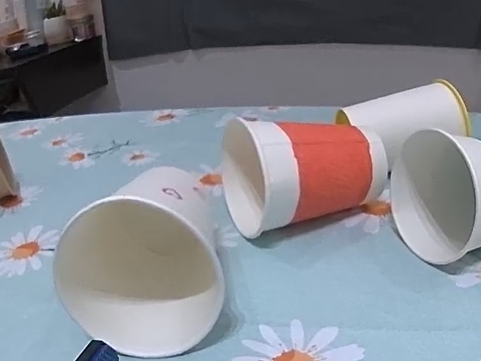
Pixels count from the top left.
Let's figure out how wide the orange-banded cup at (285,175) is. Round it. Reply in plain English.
The breadth of the orange-banded cup at (285,175) is about 6cm.
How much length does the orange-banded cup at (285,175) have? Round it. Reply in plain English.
The estimated length of the orange-banded cup at (285,175) is 11cm.
